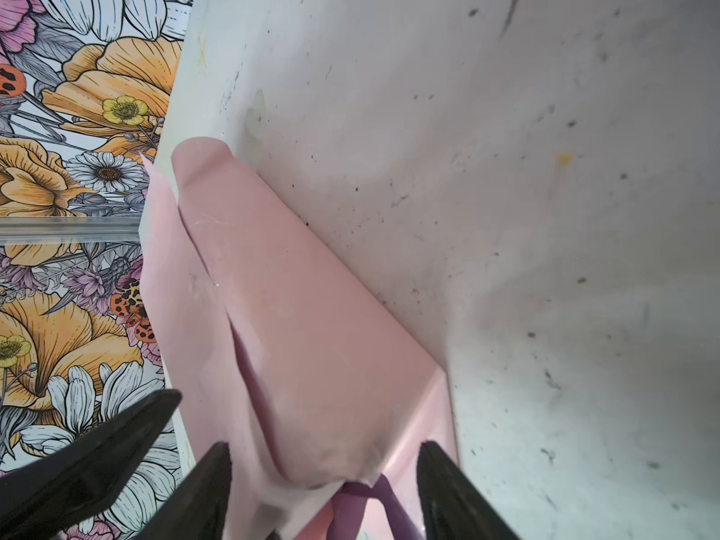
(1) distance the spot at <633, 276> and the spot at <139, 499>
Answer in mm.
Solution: 835mm
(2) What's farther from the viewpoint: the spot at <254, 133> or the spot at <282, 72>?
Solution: the spot at <254, 133>
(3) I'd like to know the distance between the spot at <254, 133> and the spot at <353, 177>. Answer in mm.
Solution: 122mm
